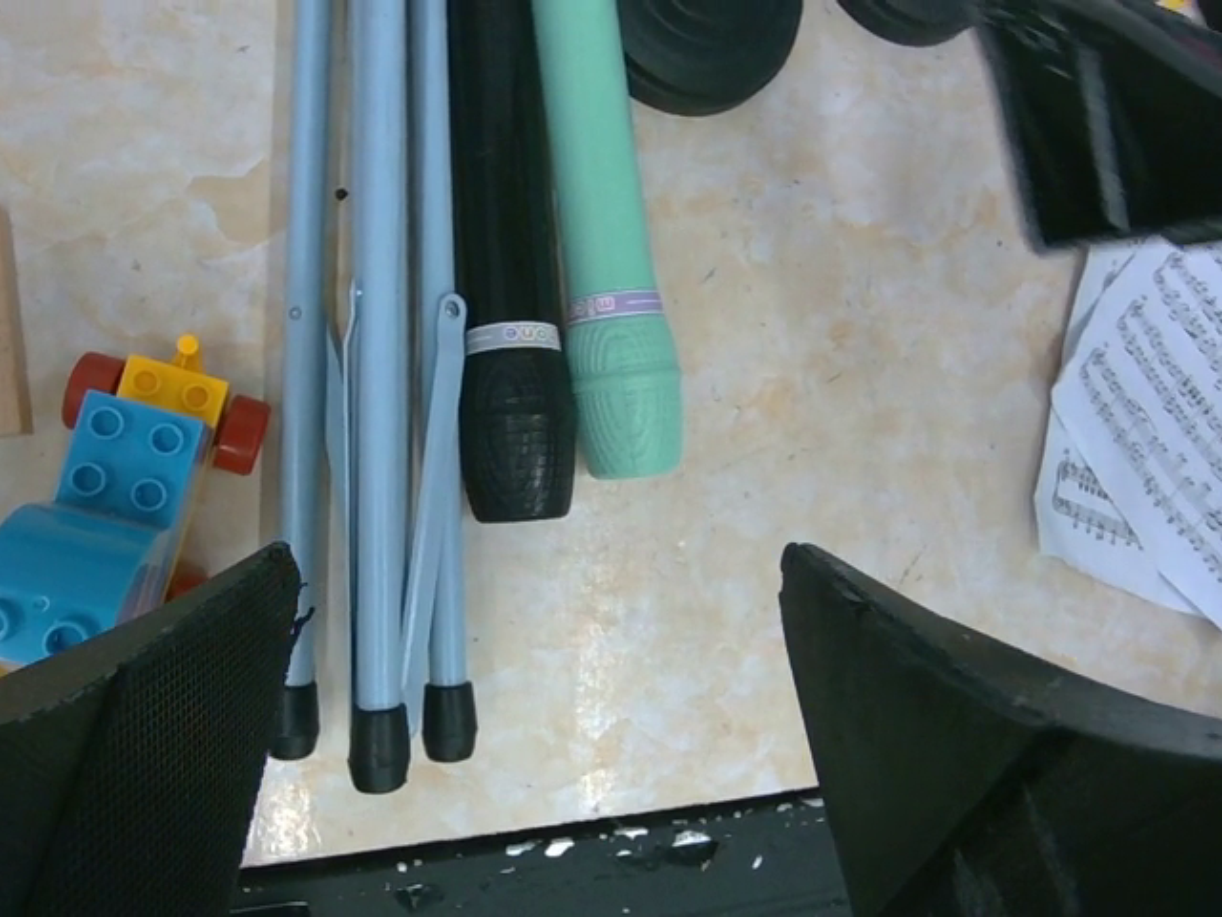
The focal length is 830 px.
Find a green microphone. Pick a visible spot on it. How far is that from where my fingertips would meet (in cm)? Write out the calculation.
Where the fingertips would meet: pixel (540, 566), depth ≈ 14.9 cm
Green microphone: pixel (619, 339), depth ≈ 30.5 cm
Ahead = object depth - fingertip depth = 30.5 - 14.9 = 15.6 cm
Right of the fingertips ≈ 2.9 cm
Down from the fingertips ≈ -6.3 cm
Distance = √(ahead² + right² + down²) = √(15.6² + 2.9² + (-6.3)²) = 17.1 cm
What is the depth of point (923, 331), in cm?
39.7
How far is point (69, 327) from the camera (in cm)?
28.3
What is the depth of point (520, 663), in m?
0.33
